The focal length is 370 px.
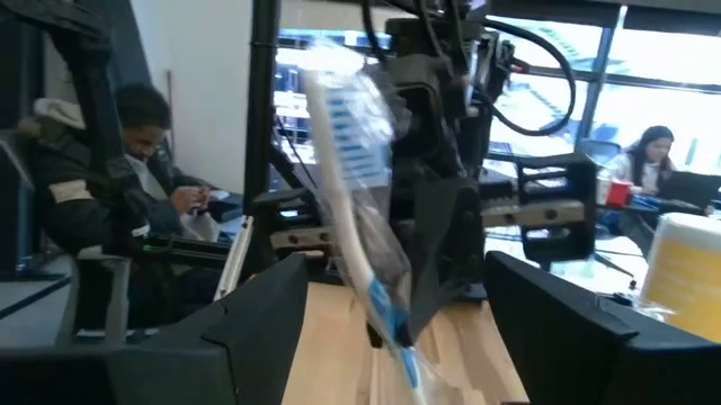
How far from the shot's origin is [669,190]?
87.46 inches

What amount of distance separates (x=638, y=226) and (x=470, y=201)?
2594 millimetres

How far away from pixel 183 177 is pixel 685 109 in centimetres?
388.8

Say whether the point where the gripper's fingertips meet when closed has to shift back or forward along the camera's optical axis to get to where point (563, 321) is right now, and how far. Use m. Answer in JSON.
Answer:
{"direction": "back", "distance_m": 0.039}

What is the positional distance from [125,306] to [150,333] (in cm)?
13.4

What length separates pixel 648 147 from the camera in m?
2.286

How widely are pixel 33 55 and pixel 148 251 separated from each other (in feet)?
6.355

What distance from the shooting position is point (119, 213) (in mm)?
645

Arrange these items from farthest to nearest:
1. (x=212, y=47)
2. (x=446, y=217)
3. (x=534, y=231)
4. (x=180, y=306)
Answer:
(x=212, y=47)
(x=180, y=306)
(x=534, y=231)
(x=446, y=217)

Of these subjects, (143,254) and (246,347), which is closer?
(246,347)

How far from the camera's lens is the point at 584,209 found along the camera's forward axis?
0.176 meters

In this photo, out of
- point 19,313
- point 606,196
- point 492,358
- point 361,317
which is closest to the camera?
point 492,358

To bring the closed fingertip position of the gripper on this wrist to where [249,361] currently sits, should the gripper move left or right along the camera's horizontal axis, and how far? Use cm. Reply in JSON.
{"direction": "left", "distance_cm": 3.2}

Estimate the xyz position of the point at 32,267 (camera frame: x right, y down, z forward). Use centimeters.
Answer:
(-197.6, 38.2, 211.3)

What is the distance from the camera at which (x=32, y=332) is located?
62.68 inches

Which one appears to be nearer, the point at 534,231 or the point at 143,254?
the point at 534,231

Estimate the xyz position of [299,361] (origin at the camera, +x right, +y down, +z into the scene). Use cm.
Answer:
(-8.4, 19.6, 44.4)

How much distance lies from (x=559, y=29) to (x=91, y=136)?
11.286 ft

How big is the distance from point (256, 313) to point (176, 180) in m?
1.457

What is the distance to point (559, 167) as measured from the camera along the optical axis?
0.175m

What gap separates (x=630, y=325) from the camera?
6.2cm

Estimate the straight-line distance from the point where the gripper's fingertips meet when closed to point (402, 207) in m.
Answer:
0.089

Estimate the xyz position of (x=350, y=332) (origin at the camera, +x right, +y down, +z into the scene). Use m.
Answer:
(-0.024, 0.185, 0.516)

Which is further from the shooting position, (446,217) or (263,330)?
(446,217)

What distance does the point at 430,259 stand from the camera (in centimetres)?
14.9

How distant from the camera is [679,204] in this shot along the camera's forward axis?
222.4cm

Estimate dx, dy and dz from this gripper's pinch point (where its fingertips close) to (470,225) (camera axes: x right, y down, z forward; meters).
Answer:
(0.038, -0.008, 0.062)
